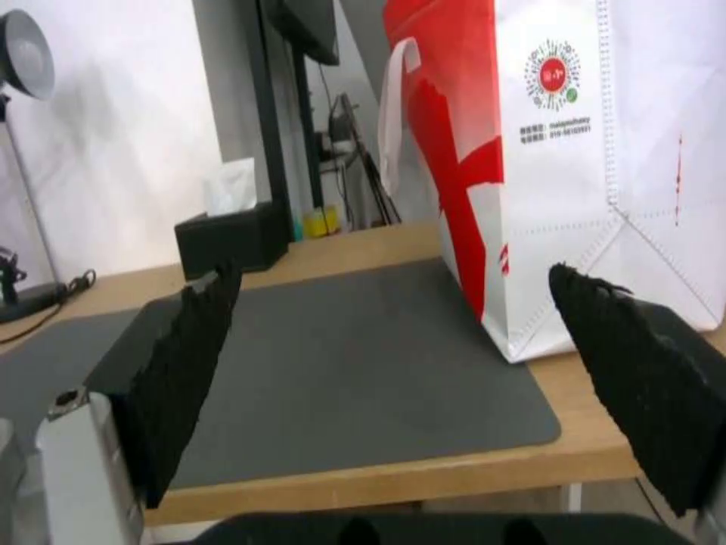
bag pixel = (x=560, y=152)
